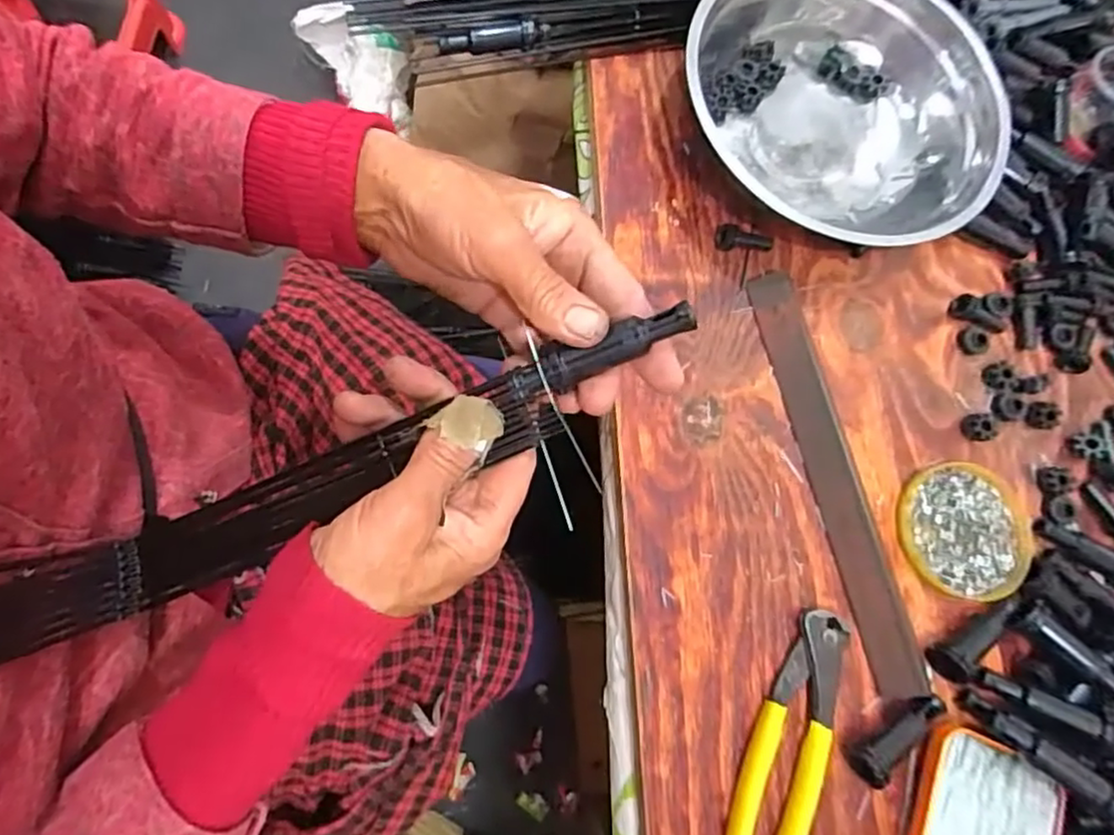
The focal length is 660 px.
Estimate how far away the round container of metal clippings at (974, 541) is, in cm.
42.7
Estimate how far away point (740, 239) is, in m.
0.45
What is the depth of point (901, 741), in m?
0.37
